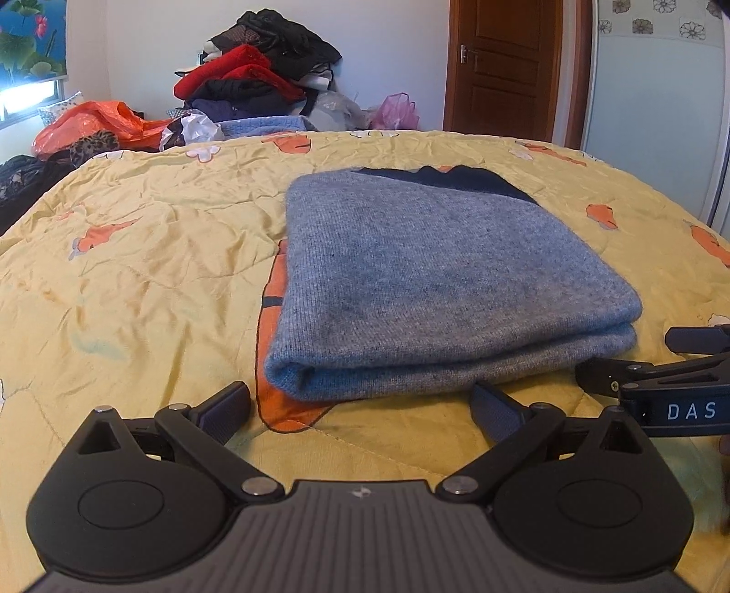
does the camera sit more than 20cm from point (202, 155)
(Y/N) Y
Give me the range from the camera to point (549, 70). 181cm
Estimate the distance between the camera and point (226, 66). 130cm
Now find how far point (102, 309) is from point (202, 155). 39cm
What's nearer the camera in this picture, point (356, 108) or point (523, 128)? point (356, 108)
Along the viewing direction, how far away is point (637, 426)? 7cm
